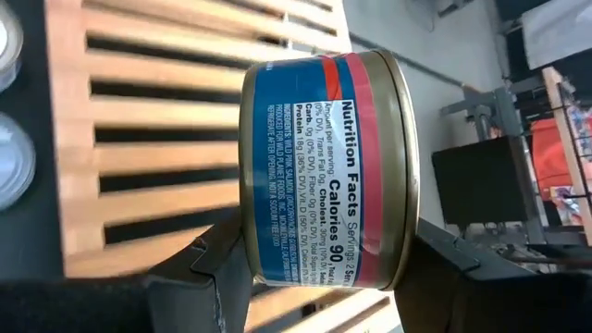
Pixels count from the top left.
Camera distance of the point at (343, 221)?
3.0in
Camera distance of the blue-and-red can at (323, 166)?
3.0in
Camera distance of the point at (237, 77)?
9.2in
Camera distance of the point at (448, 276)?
2.5in
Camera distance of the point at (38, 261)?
10.3in
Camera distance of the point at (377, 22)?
105.1in
